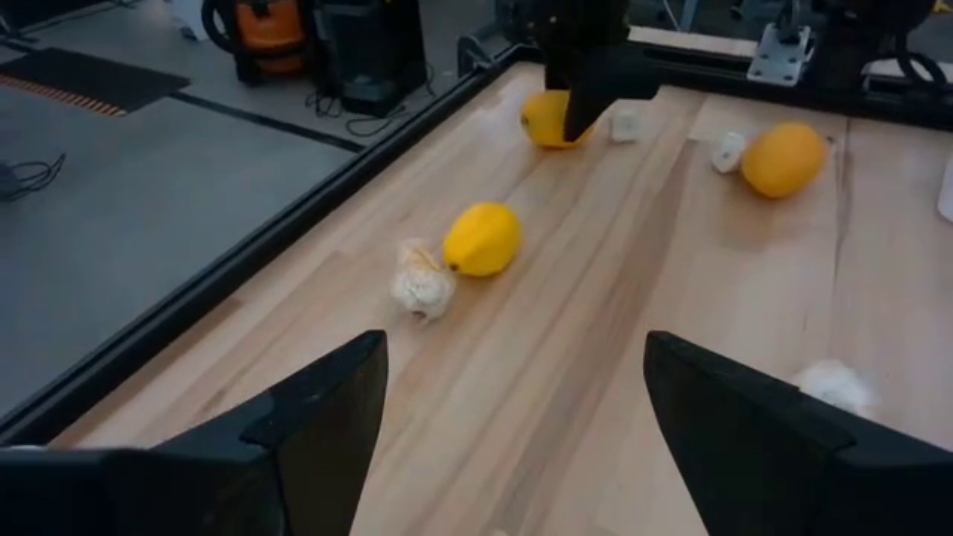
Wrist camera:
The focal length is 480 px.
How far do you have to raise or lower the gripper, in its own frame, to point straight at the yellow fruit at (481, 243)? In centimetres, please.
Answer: down 3.9 centimetres
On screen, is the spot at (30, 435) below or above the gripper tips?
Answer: below
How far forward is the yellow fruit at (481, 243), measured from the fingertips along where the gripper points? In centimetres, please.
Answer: about 22.2 centimetres
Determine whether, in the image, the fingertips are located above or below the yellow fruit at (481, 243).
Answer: below
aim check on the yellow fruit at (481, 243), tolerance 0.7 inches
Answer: no
